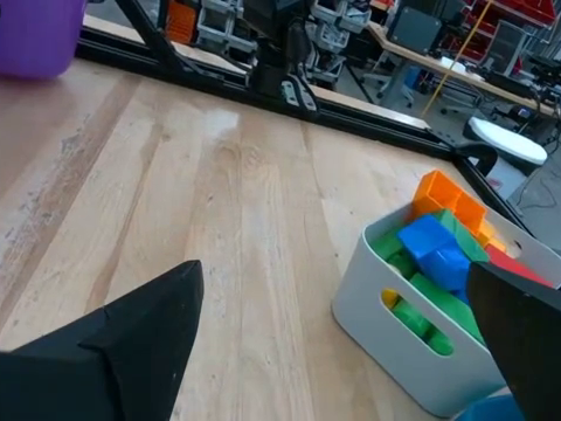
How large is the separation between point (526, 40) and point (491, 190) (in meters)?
4.446

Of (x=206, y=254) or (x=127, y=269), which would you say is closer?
(x=127, y=269)

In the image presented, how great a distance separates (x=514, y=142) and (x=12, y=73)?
7.282 ft

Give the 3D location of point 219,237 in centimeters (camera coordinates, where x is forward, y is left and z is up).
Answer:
(33.2, 5.2, -2.4)

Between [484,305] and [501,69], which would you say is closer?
[484,305]

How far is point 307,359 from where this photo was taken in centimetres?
26.5

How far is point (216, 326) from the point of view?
264mm

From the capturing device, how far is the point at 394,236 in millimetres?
300

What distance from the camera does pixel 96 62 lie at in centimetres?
51.3

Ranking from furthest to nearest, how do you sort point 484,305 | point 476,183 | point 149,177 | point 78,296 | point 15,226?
1. point 476,183
2. point 149,177
3. point 15,226
4. point 78,296
5. point 484,305

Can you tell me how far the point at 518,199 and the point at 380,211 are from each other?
324.1cm

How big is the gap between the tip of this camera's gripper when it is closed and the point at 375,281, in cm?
15.8

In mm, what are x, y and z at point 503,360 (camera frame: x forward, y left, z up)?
(87, -54, -36)

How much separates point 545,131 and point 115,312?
327.2 cm

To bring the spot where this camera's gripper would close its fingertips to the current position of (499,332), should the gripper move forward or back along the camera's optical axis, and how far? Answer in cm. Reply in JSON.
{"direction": "back", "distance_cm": 2.0}

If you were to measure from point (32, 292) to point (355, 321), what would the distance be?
0.711ft

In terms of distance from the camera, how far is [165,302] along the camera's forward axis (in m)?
0.081

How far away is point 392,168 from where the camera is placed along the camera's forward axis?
560 mm

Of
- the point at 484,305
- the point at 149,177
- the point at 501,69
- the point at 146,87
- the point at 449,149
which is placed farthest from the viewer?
the point at 501,69

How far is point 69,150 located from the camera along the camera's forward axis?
14.23 inches

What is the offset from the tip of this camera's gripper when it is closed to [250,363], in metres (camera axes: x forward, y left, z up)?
(0.142, 0.037, -0.081)

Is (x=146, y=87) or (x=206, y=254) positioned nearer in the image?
(x=206, y=254)

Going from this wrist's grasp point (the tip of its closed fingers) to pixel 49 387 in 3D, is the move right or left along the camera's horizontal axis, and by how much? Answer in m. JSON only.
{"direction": "left", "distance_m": 0.048}

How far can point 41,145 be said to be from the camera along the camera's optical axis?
35.4cm

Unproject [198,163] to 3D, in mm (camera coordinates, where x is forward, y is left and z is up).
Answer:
(411, 87, 50)

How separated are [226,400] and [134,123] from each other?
32.1cm

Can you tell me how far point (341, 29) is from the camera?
78.66 inches
